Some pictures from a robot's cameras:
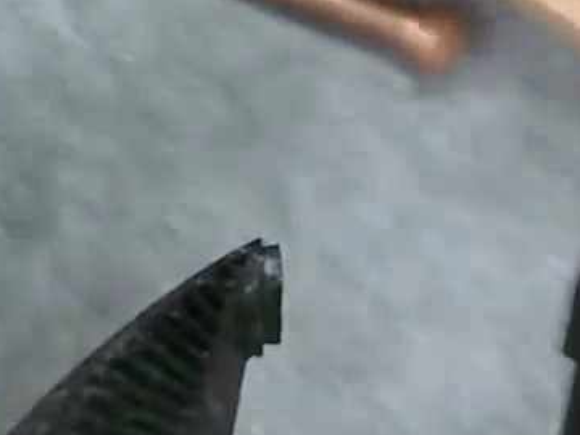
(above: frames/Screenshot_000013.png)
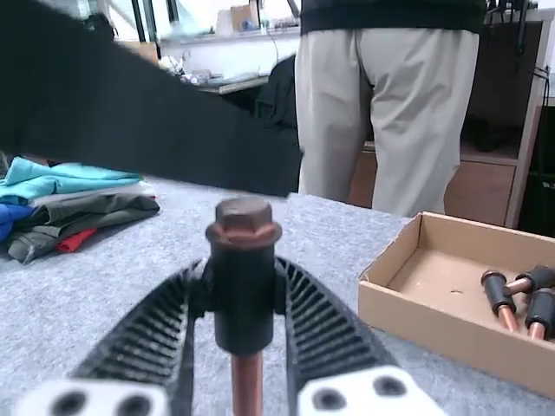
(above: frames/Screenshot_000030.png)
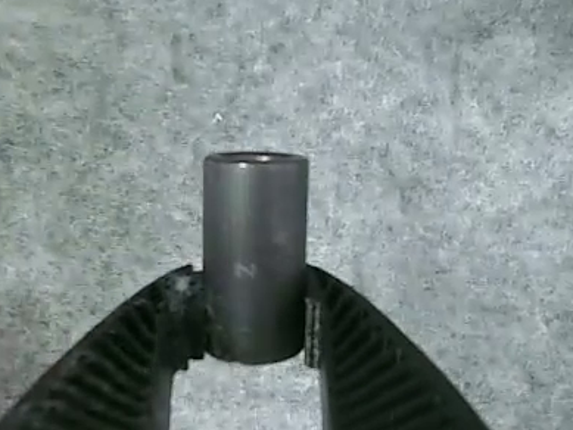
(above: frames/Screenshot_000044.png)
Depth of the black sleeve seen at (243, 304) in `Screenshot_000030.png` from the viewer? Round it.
I'd estimate 11 cm.
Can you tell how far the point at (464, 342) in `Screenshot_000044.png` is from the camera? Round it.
About 22 cm.
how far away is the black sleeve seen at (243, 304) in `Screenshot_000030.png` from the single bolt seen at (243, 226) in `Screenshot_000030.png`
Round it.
Roughly 2 cm.
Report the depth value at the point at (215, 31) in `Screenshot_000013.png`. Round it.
Roughly 18 cm from the viewpoint.
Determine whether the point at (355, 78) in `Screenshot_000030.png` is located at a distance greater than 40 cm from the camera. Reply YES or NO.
YES.
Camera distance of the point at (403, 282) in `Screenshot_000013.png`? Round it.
Its depth is about 19 cm.
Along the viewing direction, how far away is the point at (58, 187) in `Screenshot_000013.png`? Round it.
Looks like 19 cm.
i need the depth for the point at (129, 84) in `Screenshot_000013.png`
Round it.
It's 18 cm away.
